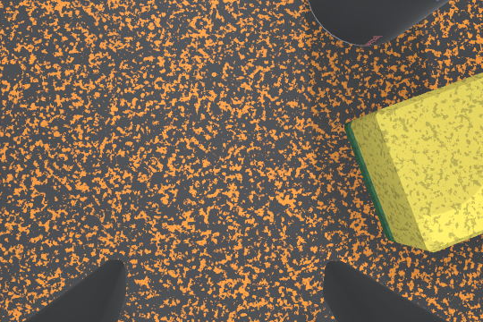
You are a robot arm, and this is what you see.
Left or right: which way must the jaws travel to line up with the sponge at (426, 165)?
The answer is right.
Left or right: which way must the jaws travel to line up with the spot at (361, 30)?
The answer is right.
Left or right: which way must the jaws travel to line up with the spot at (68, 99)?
The answer is left.
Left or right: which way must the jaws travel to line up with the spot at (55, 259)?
The answer is left.
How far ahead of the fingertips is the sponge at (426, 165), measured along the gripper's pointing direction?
Estimated 0.014 m.
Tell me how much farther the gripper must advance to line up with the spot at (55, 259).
Looks like 0.030 m.
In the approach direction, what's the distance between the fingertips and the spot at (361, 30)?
0.042 m forward.
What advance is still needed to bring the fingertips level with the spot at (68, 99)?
0.049 m.
